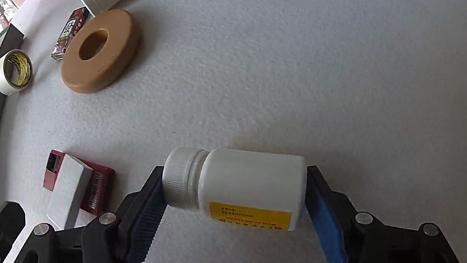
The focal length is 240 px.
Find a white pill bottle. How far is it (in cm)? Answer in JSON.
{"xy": [245, 185], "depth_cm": 9.2}
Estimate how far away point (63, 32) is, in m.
0.213
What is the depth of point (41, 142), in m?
0.169
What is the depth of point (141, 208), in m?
0.080
